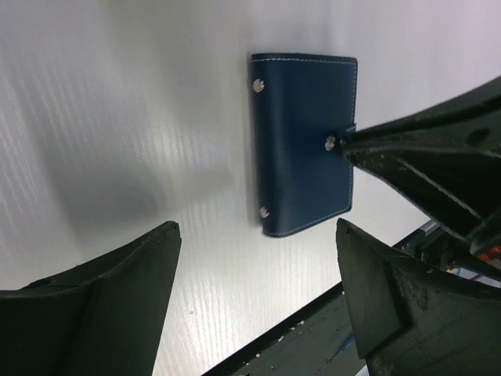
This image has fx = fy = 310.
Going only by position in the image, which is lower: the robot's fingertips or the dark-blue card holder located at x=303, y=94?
The robot's fingertips.

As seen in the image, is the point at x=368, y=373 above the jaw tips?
No.

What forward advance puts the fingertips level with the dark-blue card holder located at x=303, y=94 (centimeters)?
Approx. 7.1 centimeters.

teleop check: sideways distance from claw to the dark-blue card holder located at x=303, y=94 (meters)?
Right by 0.026 meters.

